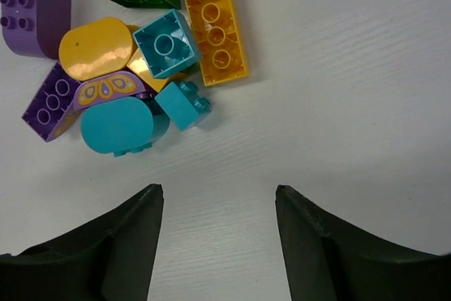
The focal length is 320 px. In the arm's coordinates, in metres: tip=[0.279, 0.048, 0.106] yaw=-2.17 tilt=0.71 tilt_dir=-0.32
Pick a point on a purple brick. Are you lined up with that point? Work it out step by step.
Purple brick: pixel (36, 0)
Where the gripper would land if lowered straight down: (251, 150)
Error right in the picture ≈ -0.151 m
Error up in the picture ≈ 0.113 m
Picture right, in the arm's axes = (cos(yaw), sin(yaw)) = (cos(-2.17), sin(-2.17)) = (-0.564, -0.826)
Picture up, in the arm's axes = (-sin(yaw), cos(yaw)) = (0.826, -0.564)
Move = error right × picture right + error up × picture up = -0.151 × (-0.564, -0.826) + 0.113 × (0.826, -0.564) = (0.179, 0.061) m
New position = tip + move = (0.279, 0.048) + (0.179, 0.061) = (0.458, 0.109) m
Length of the move = √(0.179² + 0.061²) = 0.189 m
Lined up (within 0.02 m)? 0.189 ≥ 0.02, so no
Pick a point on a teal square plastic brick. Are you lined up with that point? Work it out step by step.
Teal square plastic brick: pixel (167, 43)
Where the gripper would land if lowered straight down: (251, 150)
Error right in the picture ≈ -0.047 m
Error up in the picture ≈ 0.077 m
Picture right, in the arm's axes = (cos(yaw), sin(yaw)) = (cos(-2.17), sin(-2.17)) = (-0.564, -0.826)
Picture up, in the arm's axes = (-sin(yaw), cos(yaw)) = (0.826, -0.564)
Move = error right × picture right + error up × picture up = -0.047 × (-0.564, -0.826) + 0.077 × (0.826, -0.564) = (0.090, -0.005) m
New position = tip + move = (0.279, 0.048) + (0.090, -0.005) = (0.369, 0.043) m
Length of the move = √(0.090² + (-0.005)²) = 0.090 m
Lined up (within 0.02 m)? 0.090 ≥ 0.02, so no
